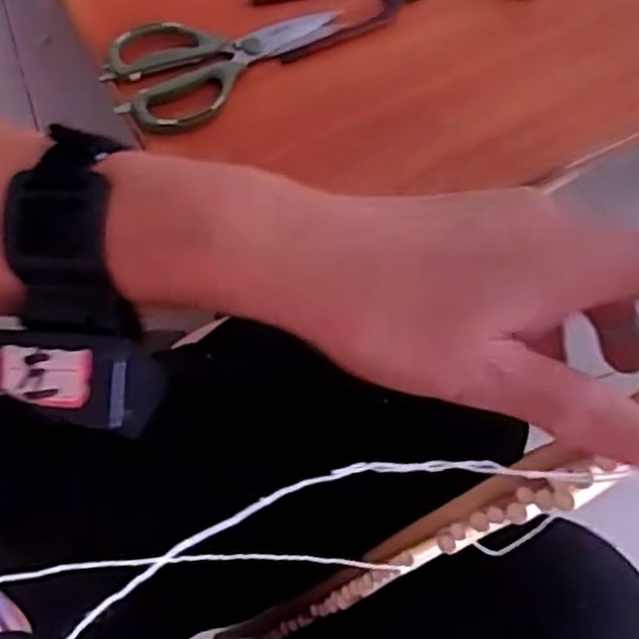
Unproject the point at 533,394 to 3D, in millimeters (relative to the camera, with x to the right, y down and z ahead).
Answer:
(59, 20, 236)

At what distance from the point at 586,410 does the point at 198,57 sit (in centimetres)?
47.7

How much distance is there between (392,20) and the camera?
0.66 metres

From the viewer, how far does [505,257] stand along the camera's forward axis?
22.6 cm

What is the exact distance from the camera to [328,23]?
648 mm

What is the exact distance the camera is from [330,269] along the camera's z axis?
22.6 cm

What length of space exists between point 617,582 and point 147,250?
24.6 cm

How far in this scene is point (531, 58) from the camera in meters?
0.69

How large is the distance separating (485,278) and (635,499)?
2.162ft

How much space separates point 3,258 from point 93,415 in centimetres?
6.1

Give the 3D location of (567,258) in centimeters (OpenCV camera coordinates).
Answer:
(6.8, -1.8, 23.0)

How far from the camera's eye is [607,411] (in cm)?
23.5

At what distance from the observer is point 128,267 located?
240 millimetres

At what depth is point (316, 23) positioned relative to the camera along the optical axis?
646 mm

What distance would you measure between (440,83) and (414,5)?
0.242 ft

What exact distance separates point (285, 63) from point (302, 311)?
0.45 meters

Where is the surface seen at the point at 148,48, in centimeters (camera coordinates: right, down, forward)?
(-13.9, -22.1, 59.8)

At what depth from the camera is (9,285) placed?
10.09 inches
